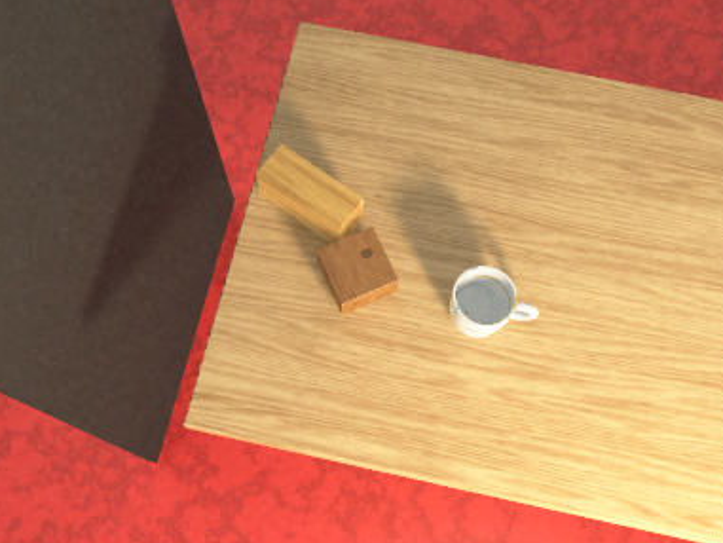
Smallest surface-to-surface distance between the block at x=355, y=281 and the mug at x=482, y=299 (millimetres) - 63 millimetres
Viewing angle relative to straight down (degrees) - 19°
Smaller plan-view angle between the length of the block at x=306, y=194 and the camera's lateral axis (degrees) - 36°
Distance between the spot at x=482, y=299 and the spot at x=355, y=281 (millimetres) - 157 millimetres
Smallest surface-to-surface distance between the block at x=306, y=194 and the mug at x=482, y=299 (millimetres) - 144 millimetres
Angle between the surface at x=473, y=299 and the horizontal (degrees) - 1°
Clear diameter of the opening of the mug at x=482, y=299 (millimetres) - 67 millimetres
